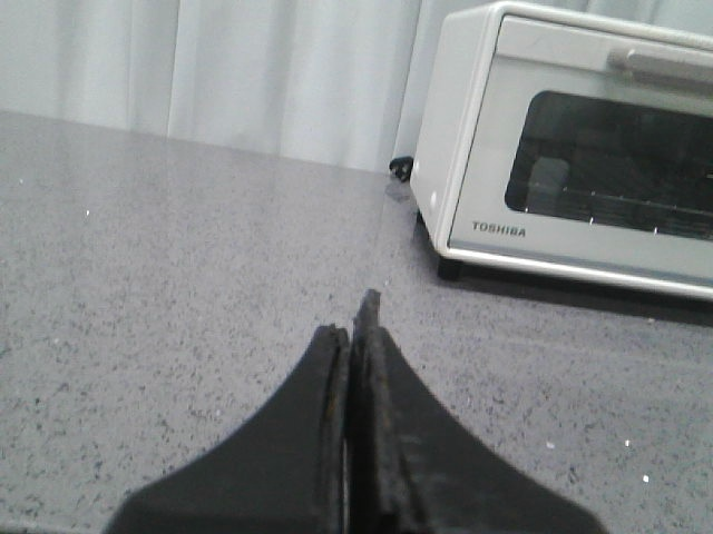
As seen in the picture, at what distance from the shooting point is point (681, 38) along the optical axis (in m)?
0.355

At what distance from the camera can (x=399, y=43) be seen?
720mm

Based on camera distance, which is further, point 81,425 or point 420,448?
point 81,425

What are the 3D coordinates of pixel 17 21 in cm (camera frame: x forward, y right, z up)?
(71.4, -44.2, 28.7)

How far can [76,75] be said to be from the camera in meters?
0.733

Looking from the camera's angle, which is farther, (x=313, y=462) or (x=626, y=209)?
(x=626, y=209)

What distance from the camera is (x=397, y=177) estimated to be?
76.5 centimetres

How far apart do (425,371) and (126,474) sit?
6.37 inches

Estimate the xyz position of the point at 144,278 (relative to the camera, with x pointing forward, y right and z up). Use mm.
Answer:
(362, -141, -24)

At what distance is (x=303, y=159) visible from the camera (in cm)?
77.6

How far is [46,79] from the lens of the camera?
0.737m

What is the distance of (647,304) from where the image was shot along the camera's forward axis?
0.453m

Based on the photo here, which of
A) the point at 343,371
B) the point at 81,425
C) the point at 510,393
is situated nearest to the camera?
the point at 343,371

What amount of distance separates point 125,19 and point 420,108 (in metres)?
0.400

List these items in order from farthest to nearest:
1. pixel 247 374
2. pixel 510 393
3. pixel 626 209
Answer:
pixel 626 209 → pixel 510 393 → pixel 247 374

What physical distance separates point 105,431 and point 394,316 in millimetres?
192

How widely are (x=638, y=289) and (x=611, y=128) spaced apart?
125 mm

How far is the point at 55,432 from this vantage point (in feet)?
0.731

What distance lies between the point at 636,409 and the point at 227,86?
622 millimetres

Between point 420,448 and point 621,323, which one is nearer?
point 420,448

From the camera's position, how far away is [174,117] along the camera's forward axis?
751 mm

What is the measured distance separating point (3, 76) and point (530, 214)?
71.8 centimetres

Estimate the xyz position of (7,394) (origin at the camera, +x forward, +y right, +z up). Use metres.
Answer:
(0.239, -0.152, -0.066)
